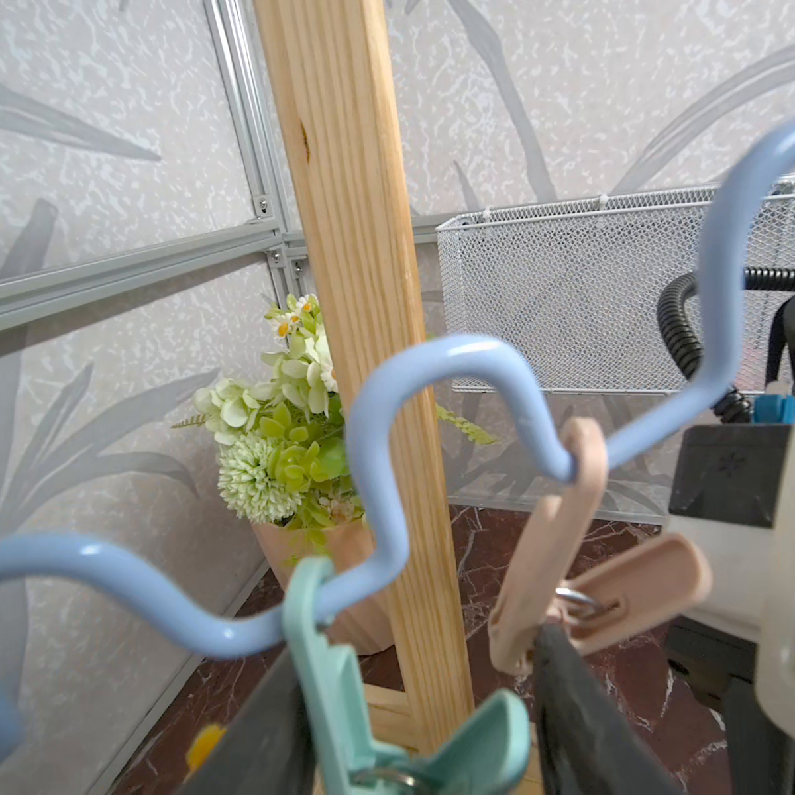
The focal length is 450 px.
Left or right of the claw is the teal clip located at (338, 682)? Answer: Left
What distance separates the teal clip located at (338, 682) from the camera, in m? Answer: 0.078m
